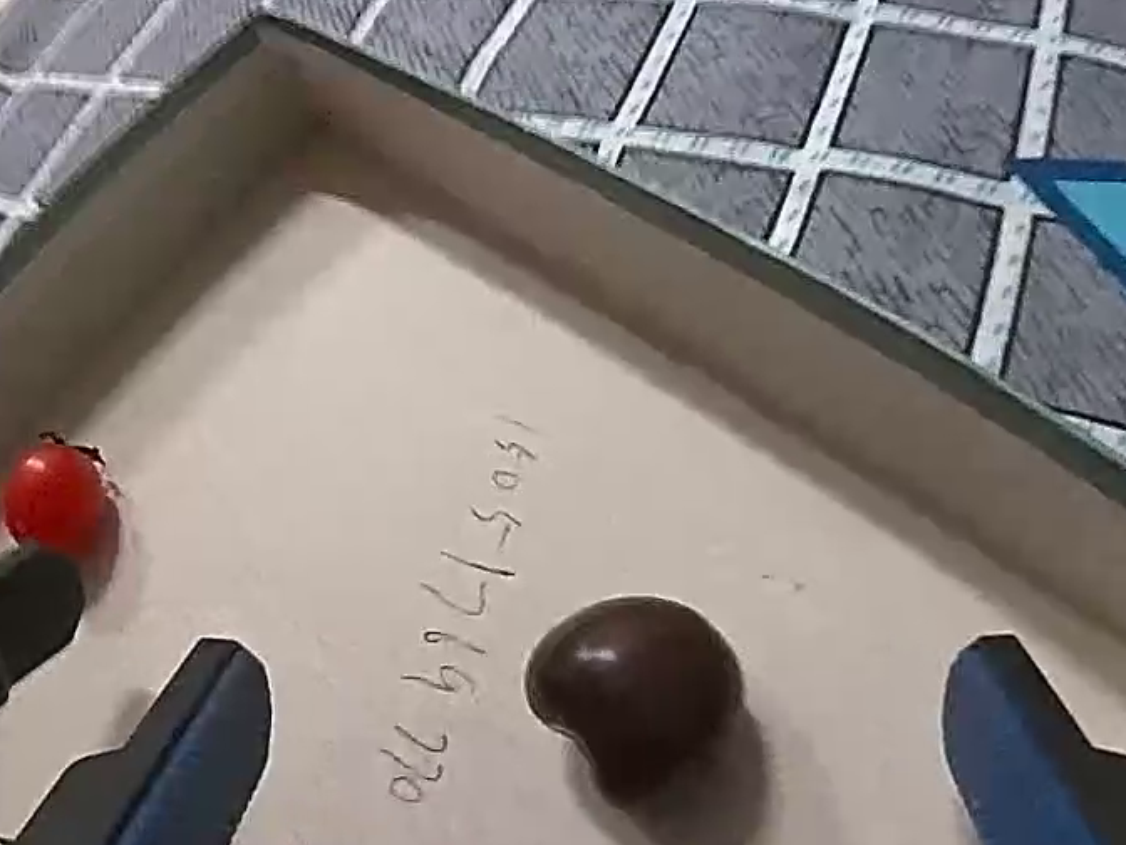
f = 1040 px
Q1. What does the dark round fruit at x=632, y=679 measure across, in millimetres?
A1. approx. 23 millimetres

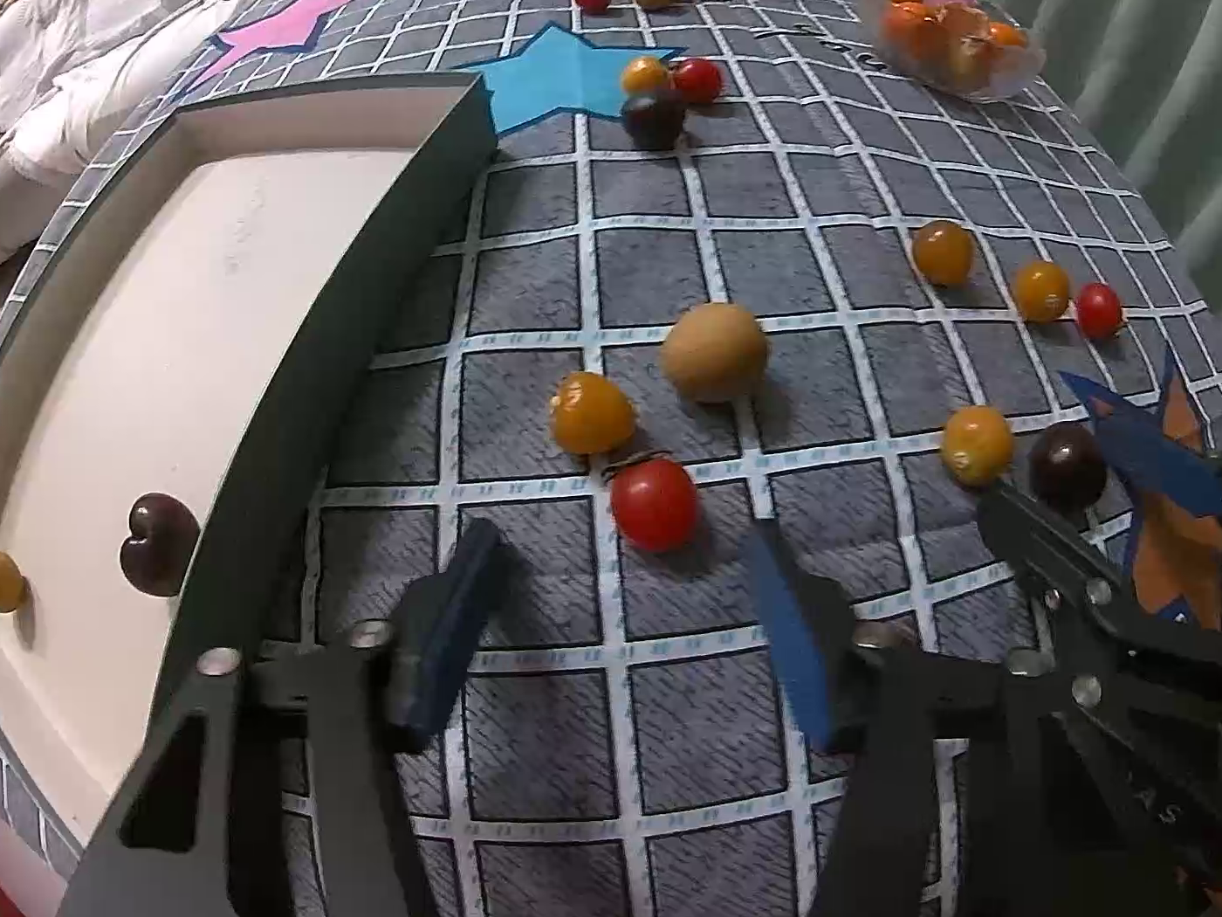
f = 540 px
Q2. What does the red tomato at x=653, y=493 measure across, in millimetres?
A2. approx. 19 millimetres

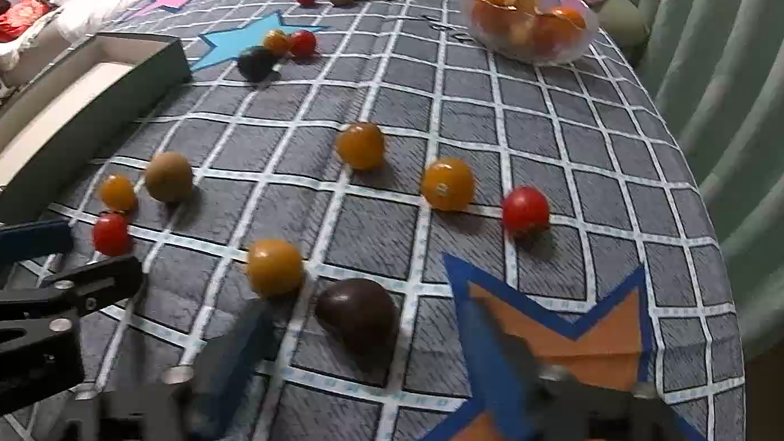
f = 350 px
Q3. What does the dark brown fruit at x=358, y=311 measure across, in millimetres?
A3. approx. 26 millimetres

